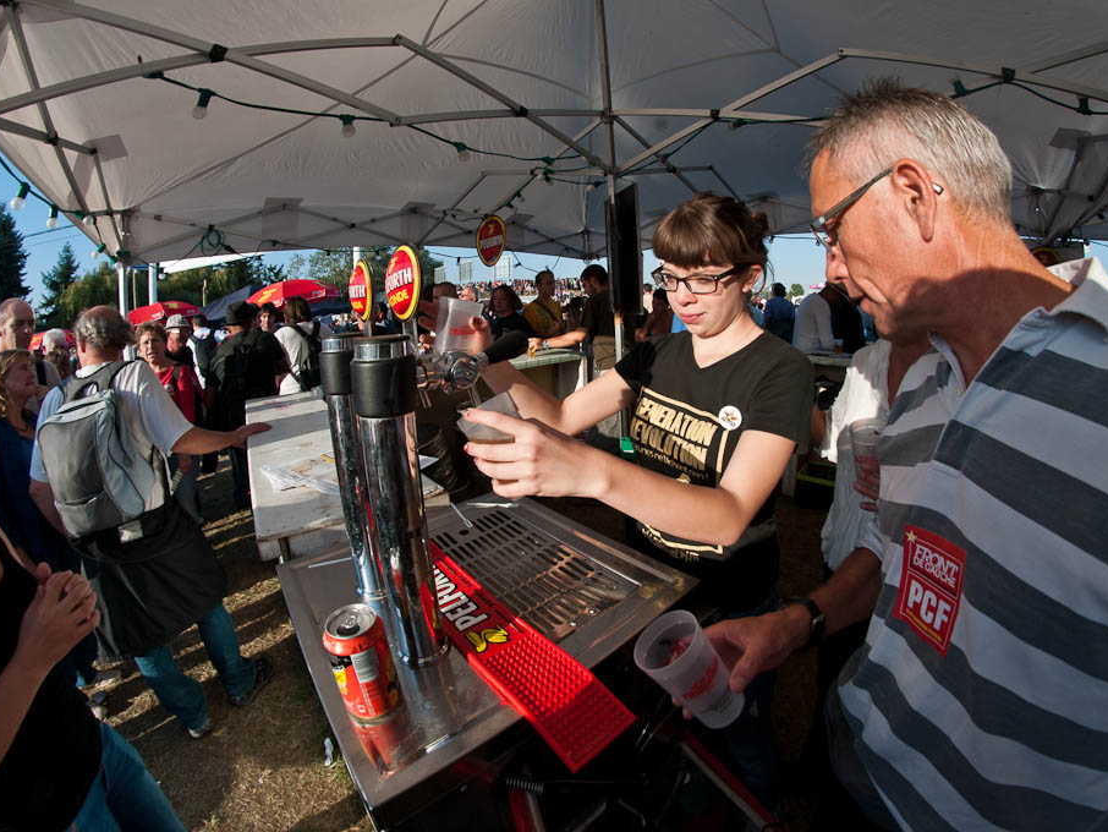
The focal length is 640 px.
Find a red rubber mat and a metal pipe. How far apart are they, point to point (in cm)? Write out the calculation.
Red rubber mat: at (528, 669), depth ~ 75.3 cm
Metal pipe: at (396, 494), depth ~ 70.9 cm
Difference in the image plane ~ 25.4 cm
Depth difference = 75.3 - 70.9 = 4.4 cm
Total distance = sqrt(difference in the image plane**2 + depth difference**2) = sqrt(25.4**2 + 4.4**2) = 25.8 cm
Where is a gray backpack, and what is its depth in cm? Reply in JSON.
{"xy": [96, 456], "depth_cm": 151.9}
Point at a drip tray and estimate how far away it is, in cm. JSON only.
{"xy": [533, 569], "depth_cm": 97.1}
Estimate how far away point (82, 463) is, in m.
1.503
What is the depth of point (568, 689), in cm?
73.5
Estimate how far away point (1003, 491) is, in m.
0.624
